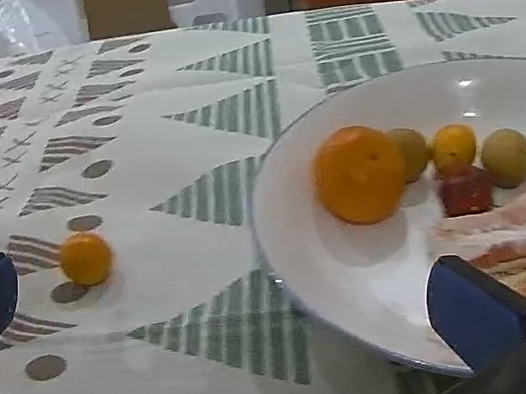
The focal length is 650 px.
**Question:** Determine the physical width of the small orange fruit at <360, 167>. I need it in inches. Format: JSON
**Answer:** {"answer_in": 1.6}

**Question:** What distance is there between the white plate at <360, 280> and the yellow-green fruit at <509, 155> (inches)? Format: JSON
**Answer:** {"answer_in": 3.6}

**Question:** depth of the small orange fruit at <360, 167>
I need it in inches. Format: JSON
**Answer:** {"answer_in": 10.6}

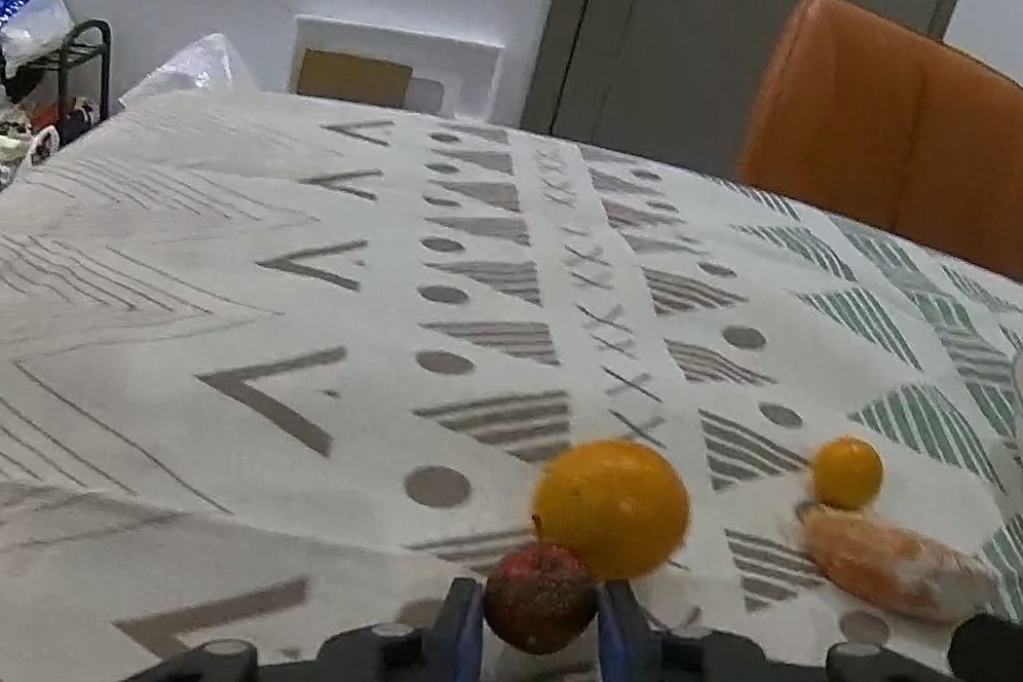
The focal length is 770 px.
**Question:** Determine the physical width of the small dark red fruit at <538, 595>. I need it in inches. Format: JSON
**Answer:** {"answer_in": 0.8}

**Question:** What distance is there between the small dark red fruit at <538, 595> and the cloth at <258, 368> (inches)? Format: JSON
**Answer:** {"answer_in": 5.0}

**Question:** depth of the small dark red fruit at <538, 595>
I need it in inches. Format: JSON
**Answer:** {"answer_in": 5.5}

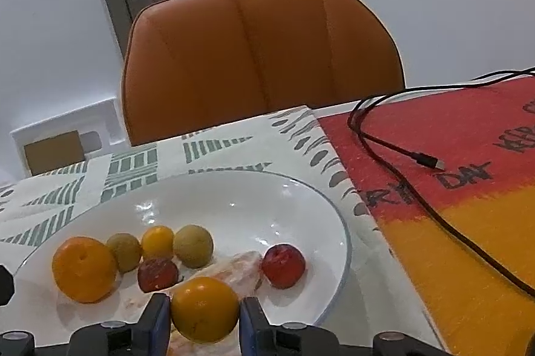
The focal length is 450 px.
**Question:** Determine the physical width of the small red fruit at <284, 266>. I need it in inches. Format: JSON
**Answer:** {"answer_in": 0.9}

**Question:** What distance is there between the small orange fruit at <82, 266> and the small red fruit at <284, 266> (inches)? Format: JSON
**Answer:** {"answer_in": 4.8}

**Question:** depth of the small orange fruit at <82, 266>
I need it in inches. Format: JSON
**Answer:** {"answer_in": 10.6}

